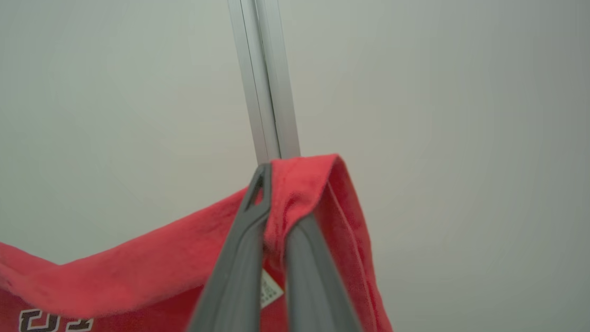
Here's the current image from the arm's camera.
> how far away is the spot at (270, 147) from the camera in this shot
Use centimetres. A rough figure will do. Write numbers in words.
thirty-eight centimetres
> Checking: how far is the spot at (194, 38) from my camera right now in centimetres? A rough figure will do. Write numbers in words.
thirty-six centimetres
> Depth to the spot at (438, 45), please. Use centimetres. A rough figure will do. Write numbers in words.
thirty-one centimetres
> Along the viewing direction, how far away is the spot at (367, 141) in centimetres? A rough figure will do. Write numbers in words.
thirty-five centimetres
> Checking: how far is the spot at (498, 197) from my camera right now in centimetres? A rough figure will do. Write numbers in words.
thirty-four centimetres
> how far apart the spot at (527, 265) and the spot at (498, 197)
Use centimetres. A rough figure will do. Write numbers in words.
eleven centimetres
> From this vantage point, how far off is the spot at (345, 125) in centimetres? A rough figure will do. Write numbers in words.
thirty-five centimetres
> At what distance from the camera does the spot at (527, 265) appear in centimetres? A rough figure will do. Write numbers in words.
thirty-five centimetres
